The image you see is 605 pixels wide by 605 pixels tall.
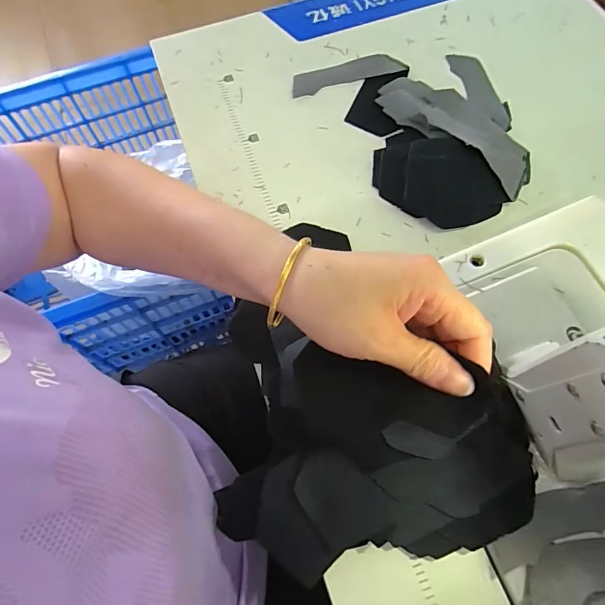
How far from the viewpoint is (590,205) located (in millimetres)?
377

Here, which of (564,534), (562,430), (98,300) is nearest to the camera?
(562,430)

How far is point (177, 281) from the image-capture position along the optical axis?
0.551m

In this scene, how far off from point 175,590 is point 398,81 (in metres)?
0.498

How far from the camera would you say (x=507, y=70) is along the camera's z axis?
479 mm

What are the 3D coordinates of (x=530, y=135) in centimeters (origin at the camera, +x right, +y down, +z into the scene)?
(24.0, -17.6, 43.8)

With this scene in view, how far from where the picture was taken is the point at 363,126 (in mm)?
453

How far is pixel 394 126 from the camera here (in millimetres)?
446

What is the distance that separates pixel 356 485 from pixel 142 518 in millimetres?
156

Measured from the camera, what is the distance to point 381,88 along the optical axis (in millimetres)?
461

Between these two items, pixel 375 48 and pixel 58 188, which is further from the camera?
pixel 375 48

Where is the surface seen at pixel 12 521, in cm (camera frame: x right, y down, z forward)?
(-10.5, 7.9, 15.0)

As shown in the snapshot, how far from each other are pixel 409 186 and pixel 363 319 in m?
0.240

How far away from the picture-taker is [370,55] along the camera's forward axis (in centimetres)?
49.3

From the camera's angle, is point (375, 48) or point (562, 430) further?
point (375, 48)

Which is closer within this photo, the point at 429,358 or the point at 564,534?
the point at 429,358

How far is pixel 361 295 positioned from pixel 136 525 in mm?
145

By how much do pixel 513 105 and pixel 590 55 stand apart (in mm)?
138

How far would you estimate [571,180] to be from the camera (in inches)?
16.47

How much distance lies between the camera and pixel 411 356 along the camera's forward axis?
21.7 centimetres

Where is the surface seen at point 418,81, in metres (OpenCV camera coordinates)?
(0.132, -0.252, 0.472)

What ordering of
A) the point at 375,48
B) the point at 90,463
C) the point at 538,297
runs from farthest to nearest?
the point at 375,48 > the point at 538,297 > the point at 90,463
